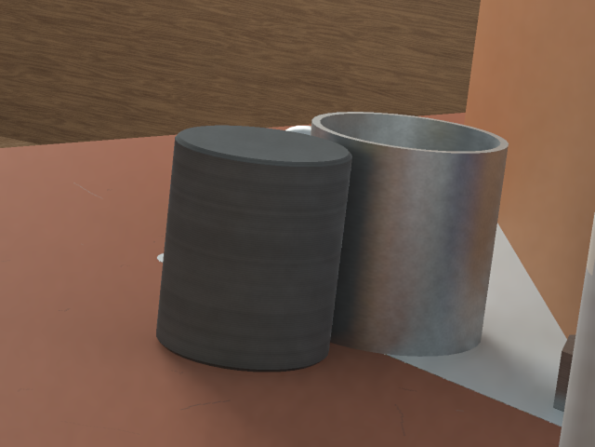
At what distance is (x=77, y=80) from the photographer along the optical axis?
14.774 feet

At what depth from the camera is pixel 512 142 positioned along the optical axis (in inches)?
33.72

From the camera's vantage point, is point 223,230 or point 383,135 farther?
point 383,135

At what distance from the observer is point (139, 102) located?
443.9 centimetres

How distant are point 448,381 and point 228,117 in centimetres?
374.5

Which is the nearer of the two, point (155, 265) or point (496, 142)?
point (496, 142)

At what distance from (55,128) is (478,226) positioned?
3.981m

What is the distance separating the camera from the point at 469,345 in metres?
0.657

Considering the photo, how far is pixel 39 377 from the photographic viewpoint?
574mm

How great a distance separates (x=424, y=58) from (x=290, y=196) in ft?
11.645

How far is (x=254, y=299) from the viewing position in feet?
1.959

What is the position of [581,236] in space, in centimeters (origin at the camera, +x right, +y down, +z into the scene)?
(11.0, 0.5, 68.0)

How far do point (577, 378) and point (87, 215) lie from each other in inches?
14.03

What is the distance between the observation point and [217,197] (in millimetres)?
592

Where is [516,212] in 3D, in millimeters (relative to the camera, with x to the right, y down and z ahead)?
(103, -5, 827)

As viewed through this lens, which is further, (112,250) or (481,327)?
(112,250)

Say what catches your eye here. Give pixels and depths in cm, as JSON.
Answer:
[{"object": "cylinder", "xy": [252, 248], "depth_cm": 59.3}]

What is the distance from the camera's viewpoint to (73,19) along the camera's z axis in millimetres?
4478
